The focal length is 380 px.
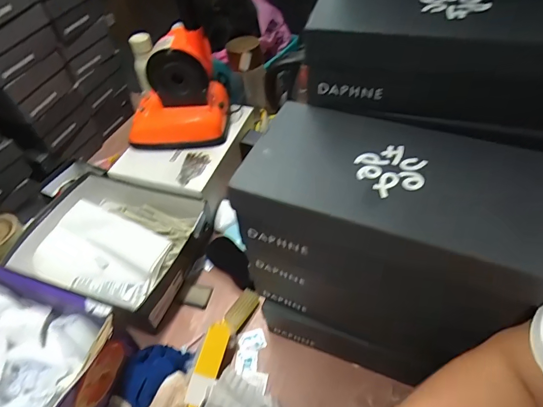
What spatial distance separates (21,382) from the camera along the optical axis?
1.858 feet

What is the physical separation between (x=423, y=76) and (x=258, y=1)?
0.752m

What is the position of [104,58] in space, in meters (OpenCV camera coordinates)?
(-0.425, -0.369, 0.961)

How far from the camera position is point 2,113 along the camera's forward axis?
0.749 meters

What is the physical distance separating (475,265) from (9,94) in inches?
33.29

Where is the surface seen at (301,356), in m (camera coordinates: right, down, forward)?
(0.051, 0.259, 0.639)

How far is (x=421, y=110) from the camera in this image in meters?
0.432

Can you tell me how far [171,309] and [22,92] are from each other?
0.527 metres

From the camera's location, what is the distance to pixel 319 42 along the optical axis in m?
0.388

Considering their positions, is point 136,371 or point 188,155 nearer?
point 136,371

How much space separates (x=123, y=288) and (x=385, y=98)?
22.26 inches

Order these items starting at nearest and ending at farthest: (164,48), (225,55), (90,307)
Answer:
(90,307) < (164,48) < (225,55)

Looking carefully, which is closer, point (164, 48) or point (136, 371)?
point (136, 371)

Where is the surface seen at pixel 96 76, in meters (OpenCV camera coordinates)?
(-0.439, -0.318, 0.943)

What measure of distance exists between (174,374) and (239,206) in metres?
0.344

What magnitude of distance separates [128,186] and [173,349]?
37.0cm

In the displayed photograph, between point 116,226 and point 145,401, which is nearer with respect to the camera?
point 145,401

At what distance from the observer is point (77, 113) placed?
2.961ft

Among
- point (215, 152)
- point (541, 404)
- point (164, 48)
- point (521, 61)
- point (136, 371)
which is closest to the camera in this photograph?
point (541, 404)

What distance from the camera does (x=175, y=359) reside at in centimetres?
61.6

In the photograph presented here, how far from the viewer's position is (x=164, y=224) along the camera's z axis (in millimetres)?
791

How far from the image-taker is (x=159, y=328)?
2.201 ft

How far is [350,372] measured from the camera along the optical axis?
0.614 metres
